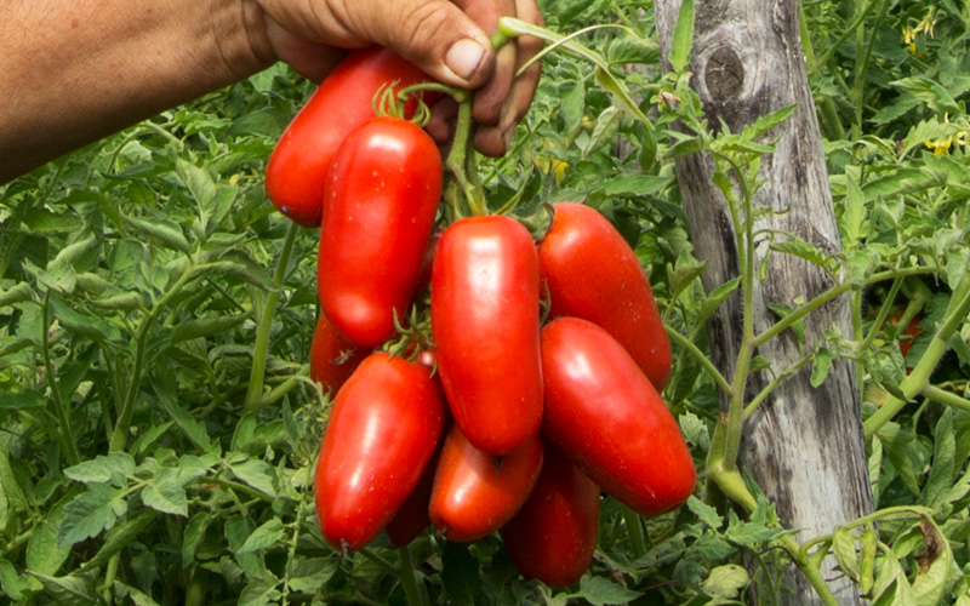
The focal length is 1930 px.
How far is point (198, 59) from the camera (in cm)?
84.1
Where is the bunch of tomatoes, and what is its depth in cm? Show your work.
Location: (484, 354)
Edges: (309, 103), (593, 550)
Apparent span = √((593 − 309)² + (550 − 103)²) = 530 px
True span ≈ 19.4 cm
Distance = focal length × true span / apparent span = 1930 × 19.4 / 530 = 70.6 cm
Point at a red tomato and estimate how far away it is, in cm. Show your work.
Location: (488, 330)
Edges: (480, 218), (500, 453)
Apparent span = √((500 − 480)² + (453 − 218)²) = 236 px
True span ≈ 8.4 cm
Distance = focal length × true span / apparent span = 1930 × 8.4 / 236 = 68.7 cm
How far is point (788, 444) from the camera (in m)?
0.863
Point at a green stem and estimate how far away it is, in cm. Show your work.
Location: (267, 327)
Edges: (247, 412), (294, 223)
Apparent span = √((294 − 247)² + (412 − 223)²) = 195 px
True span ≈ 9.0 cm
Distance = focal length × true span / apparent span = 1930 × 9.0 / 195 = 89.1 cm
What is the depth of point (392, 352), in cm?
70.8
